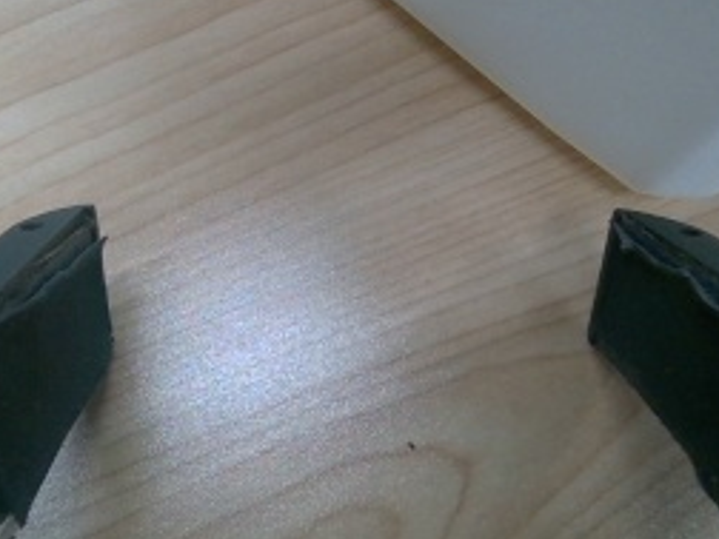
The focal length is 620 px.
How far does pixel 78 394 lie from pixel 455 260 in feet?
0.22

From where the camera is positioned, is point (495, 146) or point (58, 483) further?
point (495, 146)

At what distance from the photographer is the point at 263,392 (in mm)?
100

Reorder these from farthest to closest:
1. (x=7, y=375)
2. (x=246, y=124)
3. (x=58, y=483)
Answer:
(x=246, y=124) > (x=58, y=483) > (x=7, y=375)

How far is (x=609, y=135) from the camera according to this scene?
4.32 inches

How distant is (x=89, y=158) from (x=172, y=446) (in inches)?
2.23

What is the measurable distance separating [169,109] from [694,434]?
10.2 cm

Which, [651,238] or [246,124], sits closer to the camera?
[651,238]

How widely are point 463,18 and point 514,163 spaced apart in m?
0.03

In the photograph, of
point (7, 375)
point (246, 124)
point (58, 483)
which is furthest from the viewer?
point (246, 124)

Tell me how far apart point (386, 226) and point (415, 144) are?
19mm

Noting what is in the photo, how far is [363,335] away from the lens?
0.11 meters

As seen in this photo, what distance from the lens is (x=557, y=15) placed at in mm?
102

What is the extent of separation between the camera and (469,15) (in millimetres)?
117

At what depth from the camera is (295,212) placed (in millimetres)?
113

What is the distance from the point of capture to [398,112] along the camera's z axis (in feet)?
0.41

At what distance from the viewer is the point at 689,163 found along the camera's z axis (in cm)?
10.1

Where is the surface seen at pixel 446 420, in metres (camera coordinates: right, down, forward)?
(0.014, 0.024, 0.101)

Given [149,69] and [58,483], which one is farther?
[149,69]

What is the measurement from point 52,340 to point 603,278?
0.244 ft

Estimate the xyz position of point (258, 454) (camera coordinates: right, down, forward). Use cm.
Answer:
(-1.6, 2.9, 9.6)

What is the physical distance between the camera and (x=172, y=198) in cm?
11.2

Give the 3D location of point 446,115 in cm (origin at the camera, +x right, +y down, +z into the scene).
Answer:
(1.7, -3.1, 12.5)
